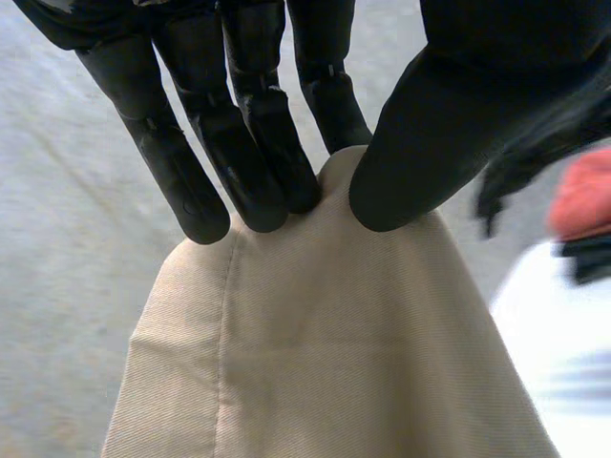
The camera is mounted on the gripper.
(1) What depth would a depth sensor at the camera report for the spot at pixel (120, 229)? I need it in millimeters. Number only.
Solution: 655
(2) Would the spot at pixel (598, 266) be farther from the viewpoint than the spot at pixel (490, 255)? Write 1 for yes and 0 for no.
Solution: 0
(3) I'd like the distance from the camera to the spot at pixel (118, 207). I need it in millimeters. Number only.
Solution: 671
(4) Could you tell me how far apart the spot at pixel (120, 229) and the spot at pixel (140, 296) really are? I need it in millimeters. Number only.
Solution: 127
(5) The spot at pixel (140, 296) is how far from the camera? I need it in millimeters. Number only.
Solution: 620
